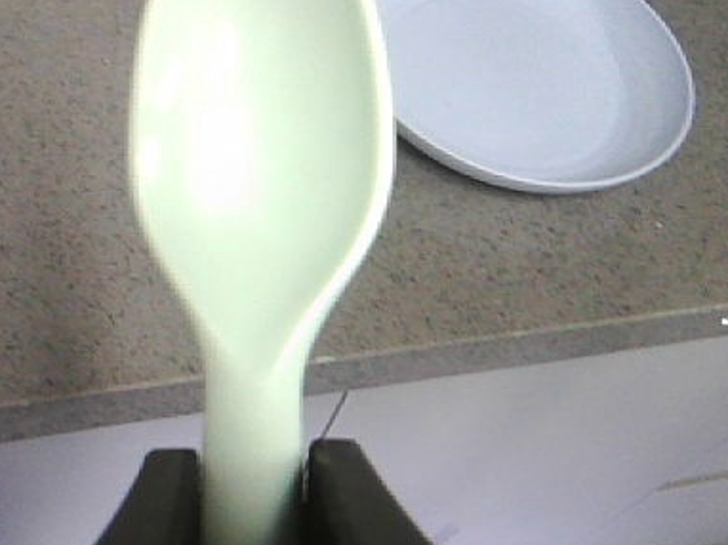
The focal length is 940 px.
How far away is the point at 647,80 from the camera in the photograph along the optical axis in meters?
0.630

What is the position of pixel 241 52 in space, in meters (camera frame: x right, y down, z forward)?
(-0.017, -0.031, 0.133)

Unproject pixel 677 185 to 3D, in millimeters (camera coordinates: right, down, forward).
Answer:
(189, -53, 604)

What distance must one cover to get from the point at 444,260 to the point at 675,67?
21.8cm

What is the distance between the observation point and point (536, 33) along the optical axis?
642 mm

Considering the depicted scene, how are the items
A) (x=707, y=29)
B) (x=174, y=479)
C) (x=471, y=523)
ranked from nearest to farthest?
(x=174, y=479) → (x=707, y=29) → (x=471, y=523)

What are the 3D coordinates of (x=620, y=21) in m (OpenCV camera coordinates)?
(0.168, -0.166, 0.653)

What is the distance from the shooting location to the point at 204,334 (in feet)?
0.389

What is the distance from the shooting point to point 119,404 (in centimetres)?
44.5

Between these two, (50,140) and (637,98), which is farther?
(637,98)

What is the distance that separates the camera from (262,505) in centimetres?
10.9

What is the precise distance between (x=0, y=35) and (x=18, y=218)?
13.6cm

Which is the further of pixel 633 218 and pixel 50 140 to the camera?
pixel 633 218

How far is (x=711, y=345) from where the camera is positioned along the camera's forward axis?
61.6cm

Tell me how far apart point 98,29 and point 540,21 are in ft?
0.960

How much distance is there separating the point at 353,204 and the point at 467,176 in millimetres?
448

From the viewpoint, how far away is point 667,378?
2.127 ft

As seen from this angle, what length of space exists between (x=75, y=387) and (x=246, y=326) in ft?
1.101

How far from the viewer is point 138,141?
130mm

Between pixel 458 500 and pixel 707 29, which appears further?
pixel 458 500

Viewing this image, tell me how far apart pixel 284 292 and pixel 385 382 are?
1.316ft

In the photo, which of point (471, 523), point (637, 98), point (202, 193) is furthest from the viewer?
point (471, 523)

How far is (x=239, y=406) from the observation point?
113mm
